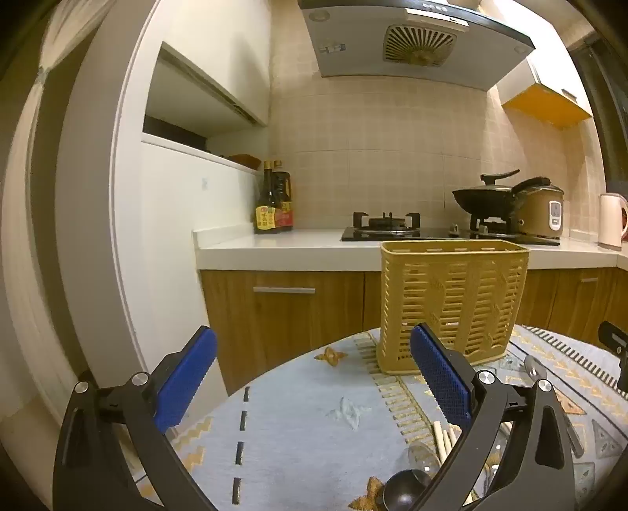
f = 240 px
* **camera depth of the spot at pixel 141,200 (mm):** 359
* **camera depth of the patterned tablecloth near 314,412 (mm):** 211
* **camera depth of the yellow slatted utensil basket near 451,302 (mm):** 225
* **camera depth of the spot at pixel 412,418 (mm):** 186
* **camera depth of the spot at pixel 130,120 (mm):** 275
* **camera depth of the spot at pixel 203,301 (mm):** 584
